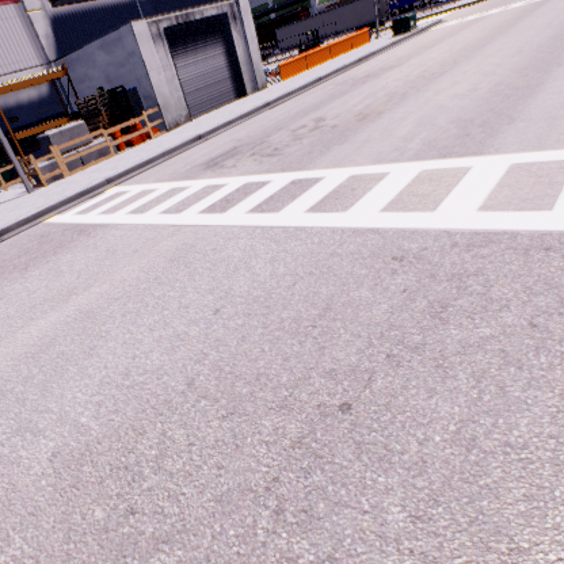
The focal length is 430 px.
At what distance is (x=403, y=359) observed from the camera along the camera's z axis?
401cm

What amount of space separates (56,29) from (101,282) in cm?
2521

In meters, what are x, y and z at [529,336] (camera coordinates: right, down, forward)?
(2.08, 0.49, 3.94)

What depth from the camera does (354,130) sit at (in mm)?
12648

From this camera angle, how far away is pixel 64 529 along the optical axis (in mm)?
3080

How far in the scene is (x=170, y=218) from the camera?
32.1 ft

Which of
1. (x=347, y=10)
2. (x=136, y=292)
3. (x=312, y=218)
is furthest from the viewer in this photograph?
(x=347, y=10)

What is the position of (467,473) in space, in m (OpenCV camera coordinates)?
(1.20, 1.27, 2.91)

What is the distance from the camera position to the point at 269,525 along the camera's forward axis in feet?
9.25

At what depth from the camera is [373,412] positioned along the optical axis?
3.52 meters

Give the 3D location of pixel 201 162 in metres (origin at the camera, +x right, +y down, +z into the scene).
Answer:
(-2.78, -3.95, 14.67)

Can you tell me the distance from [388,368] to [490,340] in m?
0.90

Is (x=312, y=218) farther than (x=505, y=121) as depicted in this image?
No

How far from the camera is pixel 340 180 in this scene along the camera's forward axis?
9.03 meters

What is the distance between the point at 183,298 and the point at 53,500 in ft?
10.6

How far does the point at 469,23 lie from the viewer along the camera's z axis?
30.9m

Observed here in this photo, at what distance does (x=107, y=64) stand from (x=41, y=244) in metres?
16.0

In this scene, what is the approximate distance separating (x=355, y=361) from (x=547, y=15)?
2602cm

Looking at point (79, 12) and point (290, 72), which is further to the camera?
point (290, 72)

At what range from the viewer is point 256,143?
14.9 m

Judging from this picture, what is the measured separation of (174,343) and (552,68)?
1306cm

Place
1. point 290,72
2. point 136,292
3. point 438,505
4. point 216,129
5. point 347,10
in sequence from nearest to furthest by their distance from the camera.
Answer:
point 438,505 < point 136,292 < point 216,129 < point 290,72 < point 347,10

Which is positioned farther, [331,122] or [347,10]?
[347,10]
